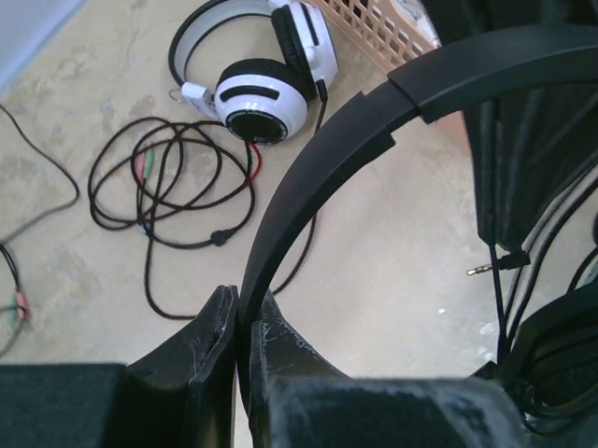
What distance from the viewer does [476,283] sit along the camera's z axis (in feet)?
1.39

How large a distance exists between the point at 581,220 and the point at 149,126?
49.5 cm

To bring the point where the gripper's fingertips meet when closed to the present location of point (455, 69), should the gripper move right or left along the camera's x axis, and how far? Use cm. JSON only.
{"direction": "right", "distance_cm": 5.0}

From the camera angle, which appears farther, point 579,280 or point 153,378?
point 579,280

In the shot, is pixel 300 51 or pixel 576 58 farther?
pixel 300 51

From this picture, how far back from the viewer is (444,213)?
17.49 inches

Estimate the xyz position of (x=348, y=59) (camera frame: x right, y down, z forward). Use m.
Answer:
(0.060, -0.202, 0.499)

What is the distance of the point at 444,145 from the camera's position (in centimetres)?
46.6

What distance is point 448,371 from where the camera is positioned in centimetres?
40.1

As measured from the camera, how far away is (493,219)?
0.18m

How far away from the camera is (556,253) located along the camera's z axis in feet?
1.41

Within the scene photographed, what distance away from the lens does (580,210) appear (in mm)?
441

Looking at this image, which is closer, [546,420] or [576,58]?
[576,58]

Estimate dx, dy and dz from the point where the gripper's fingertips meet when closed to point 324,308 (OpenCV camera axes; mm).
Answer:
(45, 61, 273)

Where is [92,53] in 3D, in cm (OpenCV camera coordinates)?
(-27.7, -22.9, 51.8)

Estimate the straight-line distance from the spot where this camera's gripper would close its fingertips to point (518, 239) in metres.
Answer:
0.12

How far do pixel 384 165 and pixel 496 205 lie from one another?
285 millimetres

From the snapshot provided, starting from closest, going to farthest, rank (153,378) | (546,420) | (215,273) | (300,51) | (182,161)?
(153,378) < (546,420) < (300,51) < (215,273) < (182,161)

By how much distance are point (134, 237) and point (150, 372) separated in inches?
16.21

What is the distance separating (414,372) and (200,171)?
31.6cm

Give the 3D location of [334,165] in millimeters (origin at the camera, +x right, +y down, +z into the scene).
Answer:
(7, -12, 85)

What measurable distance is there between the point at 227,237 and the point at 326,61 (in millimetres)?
212

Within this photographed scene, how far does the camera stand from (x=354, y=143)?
8.4 centimetres

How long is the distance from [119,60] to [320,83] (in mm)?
284

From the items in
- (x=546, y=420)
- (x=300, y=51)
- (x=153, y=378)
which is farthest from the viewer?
(x=300, y=51)

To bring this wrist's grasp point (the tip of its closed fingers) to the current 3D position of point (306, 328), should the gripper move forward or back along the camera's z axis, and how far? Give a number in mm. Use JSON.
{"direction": "forward", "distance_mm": 268}

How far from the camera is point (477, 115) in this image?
0.17 metres
